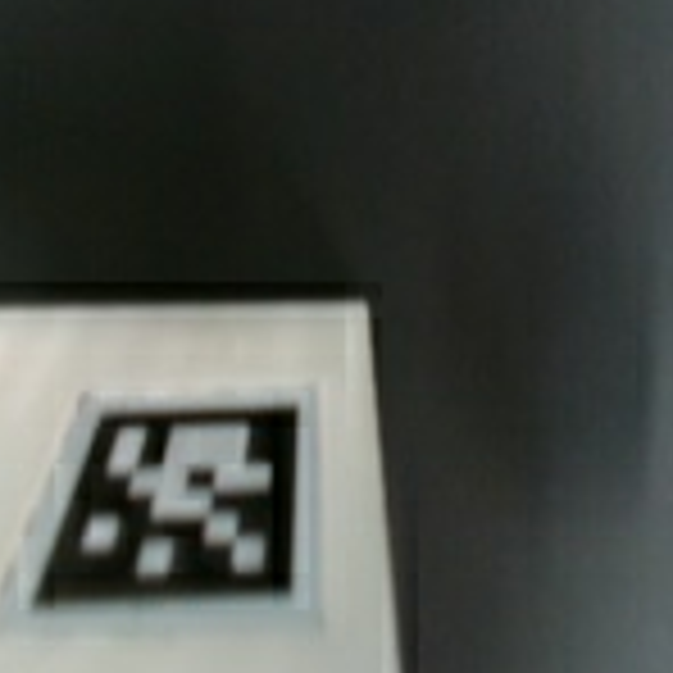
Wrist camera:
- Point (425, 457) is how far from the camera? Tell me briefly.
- In this image, the depth of point (425, 457) is roughly 9.6 centimetres.
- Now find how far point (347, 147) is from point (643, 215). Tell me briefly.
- distance from point (643, 215) to point (347, 147) is roughly 3.7 centimetres
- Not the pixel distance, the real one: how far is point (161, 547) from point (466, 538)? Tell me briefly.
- The vector from point (161, 547) to point (466, 538) has a length of 4.9 centimetres.
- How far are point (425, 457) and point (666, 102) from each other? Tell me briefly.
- A straight line from point (425, 457) to point (666, 102) would be 3.9 centimetres long.
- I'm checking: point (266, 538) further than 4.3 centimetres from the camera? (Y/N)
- Y
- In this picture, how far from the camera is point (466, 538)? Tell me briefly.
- From where the picture was taken, point (466, 538) is about 9.9 centimetres away.
